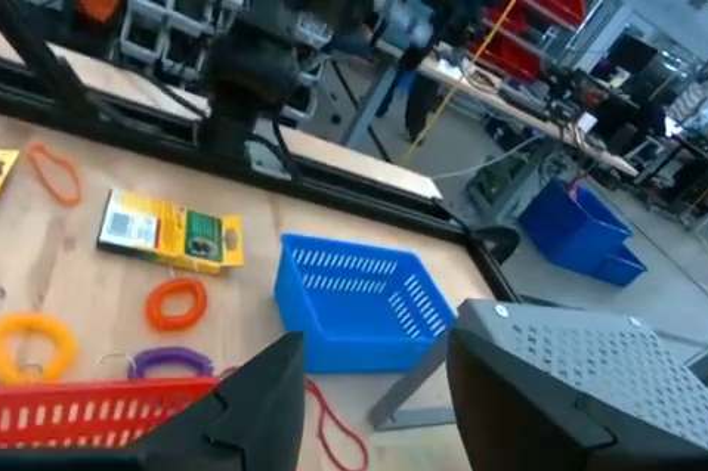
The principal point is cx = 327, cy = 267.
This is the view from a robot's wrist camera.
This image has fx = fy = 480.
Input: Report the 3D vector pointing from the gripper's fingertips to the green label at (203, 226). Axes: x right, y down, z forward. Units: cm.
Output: [-12.5, -5.6, 32.8]
